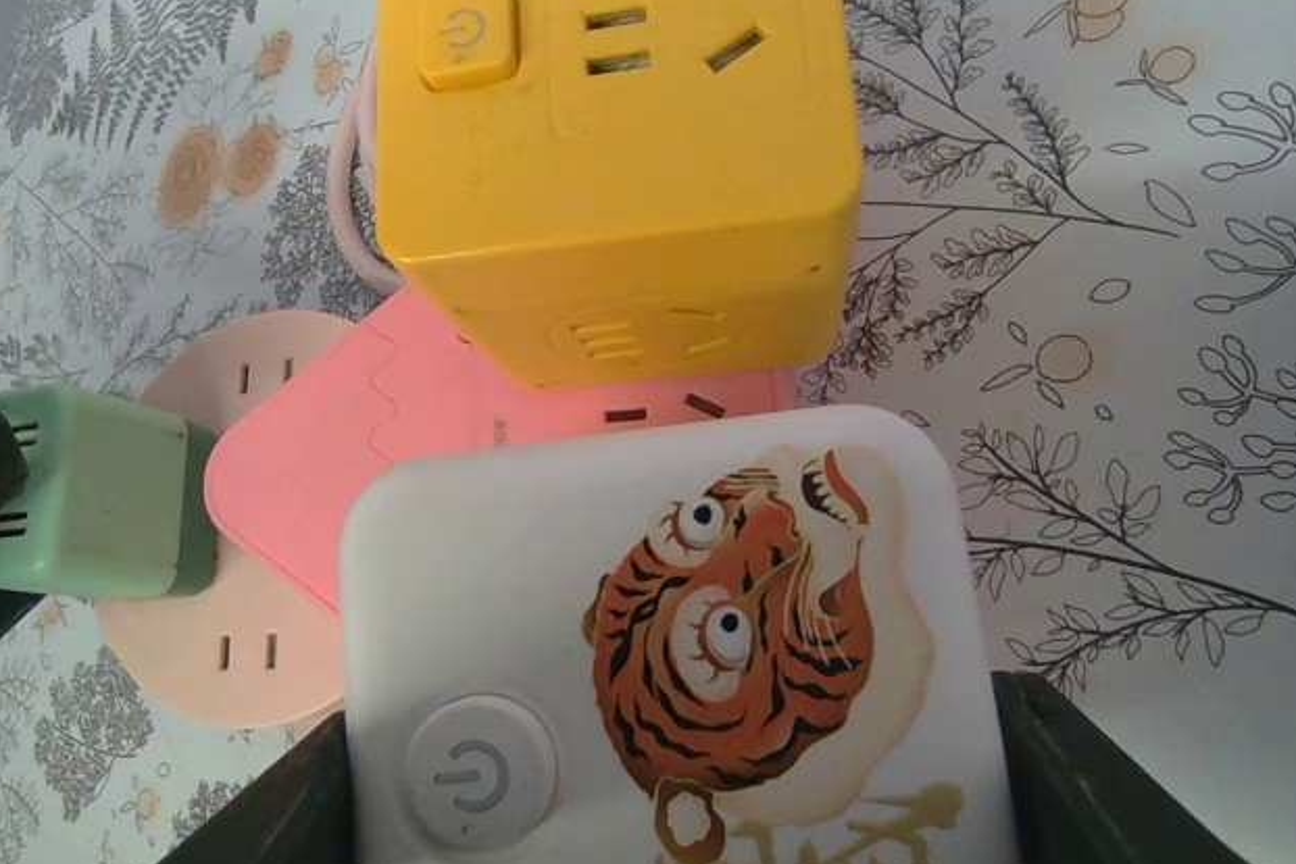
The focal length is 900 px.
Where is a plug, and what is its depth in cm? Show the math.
Pixel: (84, 494)
Edges: (82, 598), (103, 395)
Apparent span = √((103 − 82)² + (598 − 395)²) = 204 px
Physical span ≈ 4.2 cm
Distance from the camera = focal length × physical span ÷ apparent span = 900 × 4.2 ÷ 204 = 18.5 cm
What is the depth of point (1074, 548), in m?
0.152
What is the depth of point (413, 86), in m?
0.111
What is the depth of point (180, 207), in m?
0.337
